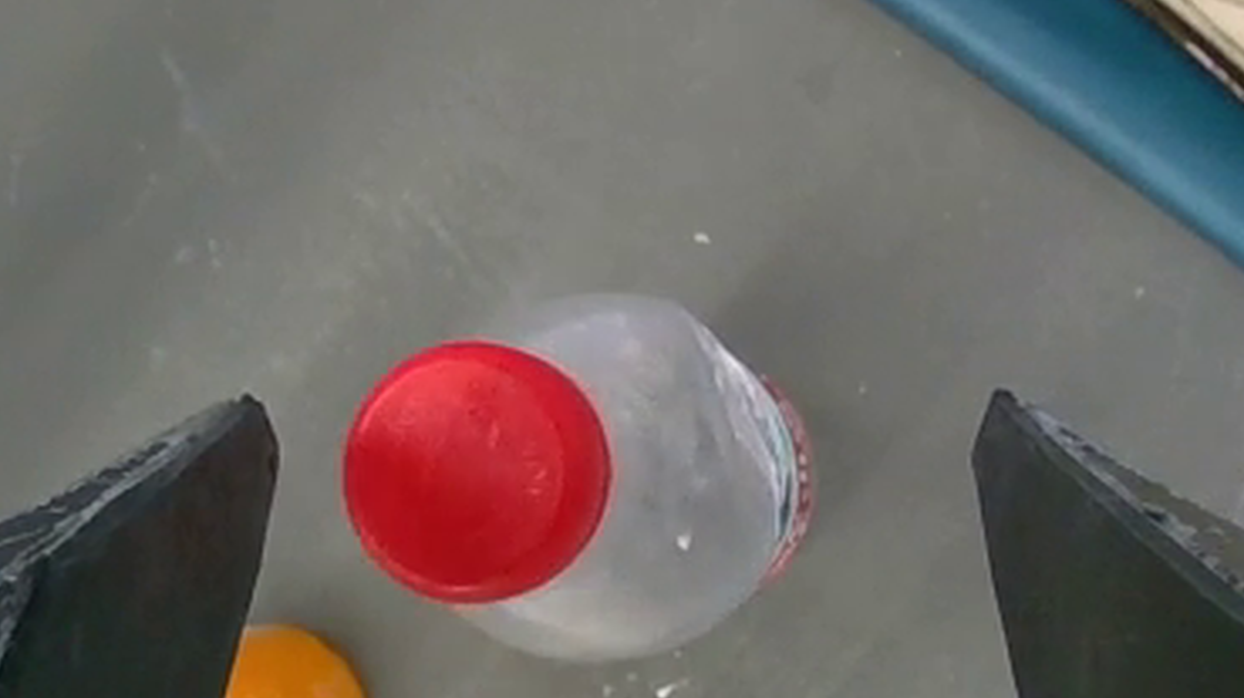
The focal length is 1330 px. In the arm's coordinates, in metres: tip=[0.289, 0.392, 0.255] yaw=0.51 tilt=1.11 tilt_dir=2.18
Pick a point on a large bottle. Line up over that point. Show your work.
Large bottle: at (578, 477)
Where the gripper would land: (707, 470)
Offset right in the picture ≈ -0.007 m
Offset up in the picture ≈ -0.005 m
Picture right, in the arm's axes = (cos(yaw), sin(yaw)) = (cos(0.51), sin(0.51)) = (0.873, 0.488)
Picture up, in the arm's axes = (-sin(yaw), cos(yaw)) = (-0.488, 0.873)
Move = offset right * picture right + offset up * picture up = -0.007 * (0.873, 0.488) + (-0.005) * (-0.488, 0.873) = (-0.004, -0.008) m
New position = tip + move = (0.289, 0.392) + (-0.004, -0.008) = (0.285, 0.384) m
Distance to move = sqrt((-0.004)^2 + (-0.008)^2) = 0.009 m
Lined up already (within 0.02 m)? 0.009 < 0.02, so yes
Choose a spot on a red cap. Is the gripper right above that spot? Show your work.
Red cap: at (473, 456)
Where the gripper would land: (707, 470)
Offset right in the picture ≈ -0.019 m
Offset up in the picture ≈ -0.003 m
Picture right, in the arm's axes = (cos(yaw), sin(yaw)) = (cos(0.51), sin(0.51)) = (0.873, 0.488)
Picture up, in the arm's axes = (-sin(yaw), cos(yaw)) = (-0.488, 0.873)
Move = offset right * picture right + offset up * picture up = -0.019 * (0.873, 0.488) + (-0.003) * (-0.488, 0.873) = (-0.015, -0.012) m
New position = tip + move = (0.289, 0.392) + (-0.015, -0.012) = (0.274, 0.380) m
Distance to move = sqrt((-0.015)^2 + (-0.012)^2) = 0.019 m
Lined up (within 0.02 m)? 0.019 < 0.02, so yes
